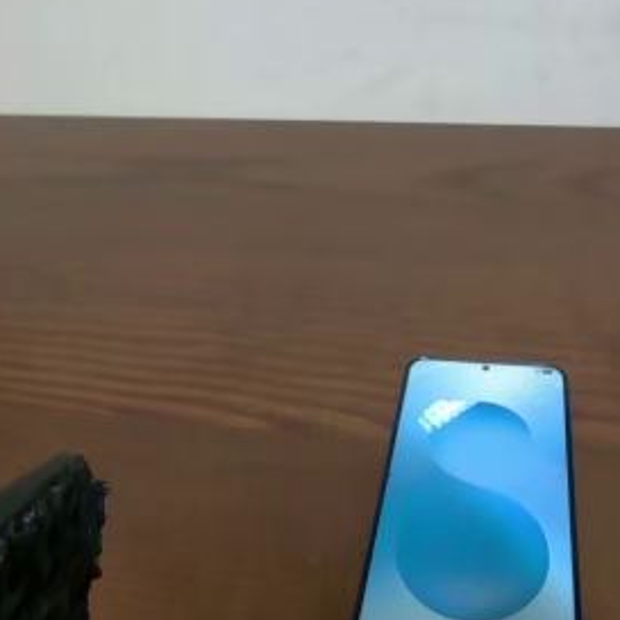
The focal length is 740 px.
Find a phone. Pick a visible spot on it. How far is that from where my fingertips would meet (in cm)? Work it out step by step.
Where the fingertips would meet: at (372, 496), depth ≈ 9.5 cm
Phone: at (473, 539), depth ≈ 27.0 cm
Forward = object depth - fingertip depth = 27.0 - 9.5 = 17.5 cm
Right of the fingertips ≈ 3.5 cm
Down from the fingertips ≈ 7.8 cm
Distance = √(forward² + right² + down²) = √(17.5² + 3.5² + 7.8²) = 19.5 cm
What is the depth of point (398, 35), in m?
0.584
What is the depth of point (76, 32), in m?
0.619
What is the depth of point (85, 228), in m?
0.496
